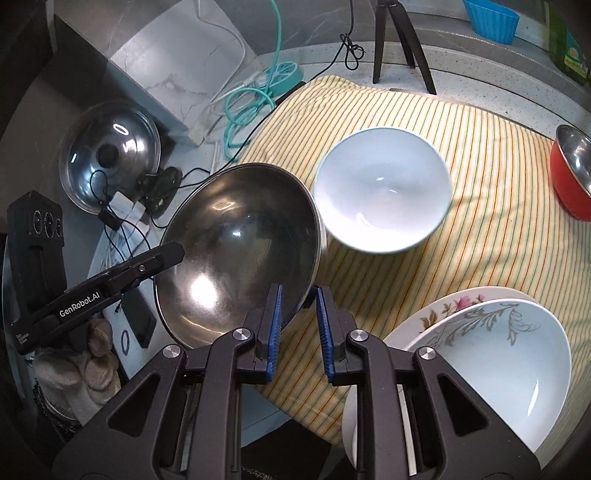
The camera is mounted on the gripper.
Question: Calculate the distance from the point at x=212, y=223 to the point at x=344, y=179. I need it in meters. Tell me briefly.
Answer: Roughly 0.125 metres in a straight line.

Question: From where the camera stands, is the point at x=170, y=260 or the point at x=332, y=284 closer? Answer in a sentence.
Answer: That would be the point at x=170, y=260.

Question: What's the camera depth reading for the point at x=193, y=269, in meters? Tell me briefly.
Answer: Roughly 0.186 metres.

Question: Give me the depth of the point at x=212, y=223. I need it in meters. Answer in a sentence.
Answer: I'd say 0.196 metres.

Question: Tell me the distance from the camera to the point at x=445, y=69. I need it in meters. Tell me briefly.
Answer: Close to 0.266 metres.

